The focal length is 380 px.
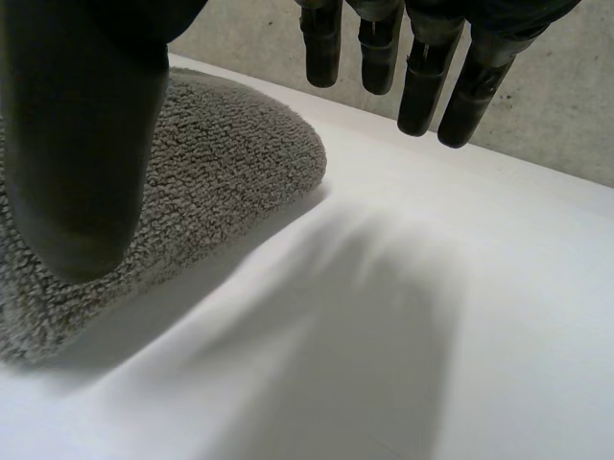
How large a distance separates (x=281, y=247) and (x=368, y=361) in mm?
102

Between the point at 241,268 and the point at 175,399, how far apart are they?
93mm

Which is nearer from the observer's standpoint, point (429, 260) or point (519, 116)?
point (429, 260)

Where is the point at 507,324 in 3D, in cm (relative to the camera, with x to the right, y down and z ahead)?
(13.2, 6.3, 24.3)

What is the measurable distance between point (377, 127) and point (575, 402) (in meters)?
0.424

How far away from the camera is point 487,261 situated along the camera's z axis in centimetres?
30.1

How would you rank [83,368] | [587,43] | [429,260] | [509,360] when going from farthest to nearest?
[587,43] > [429,260] > [509,360] > [83,368]

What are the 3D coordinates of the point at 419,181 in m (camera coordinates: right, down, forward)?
(0.124, -0.048, 0.404)

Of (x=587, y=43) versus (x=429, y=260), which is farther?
(x=587, y=43)

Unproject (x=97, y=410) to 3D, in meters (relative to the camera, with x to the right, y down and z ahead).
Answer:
(-0.087, 0.078, 0.158)

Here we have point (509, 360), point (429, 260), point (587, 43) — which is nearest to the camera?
point (509, 360)

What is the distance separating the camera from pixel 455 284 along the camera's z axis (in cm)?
27.1

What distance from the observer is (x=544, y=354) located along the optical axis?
22.6 cm

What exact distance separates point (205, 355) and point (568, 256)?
12.33 inches

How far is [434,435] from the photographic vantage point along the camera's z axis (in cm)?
17.6

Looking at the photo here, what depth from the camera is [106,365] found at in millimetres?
176

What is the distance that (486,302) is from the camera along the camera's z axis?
258 millimetres

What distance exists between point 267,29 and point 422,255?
1.871ft

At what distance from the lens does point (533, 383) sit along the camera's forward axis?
0.207 metres

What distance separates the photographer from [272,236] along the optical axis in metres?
0.279

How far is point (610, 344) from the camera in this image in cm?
24.0

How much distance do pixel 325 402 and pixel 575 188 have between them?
0.473 metres

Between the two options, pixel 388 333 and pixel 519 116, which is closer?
pixel 388 333
